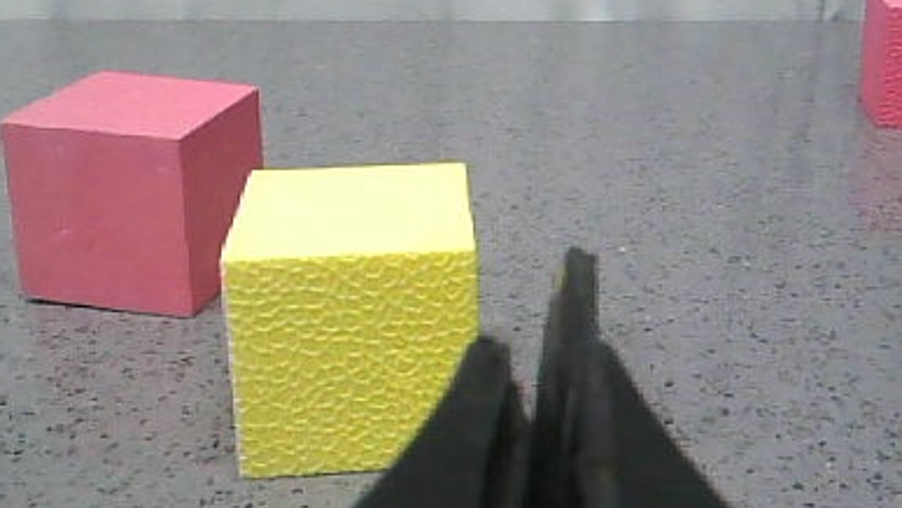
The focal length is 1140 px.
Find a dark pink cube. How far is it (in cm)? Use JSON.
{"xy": [127, 166], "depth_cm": 35.3}
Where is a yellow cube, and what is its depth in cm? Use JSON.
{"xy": [350, 262], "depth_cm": 26.9}
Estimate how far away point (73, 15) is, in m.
0.79
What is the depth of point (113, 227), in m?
0.36
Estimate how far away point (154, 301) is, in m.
0.37
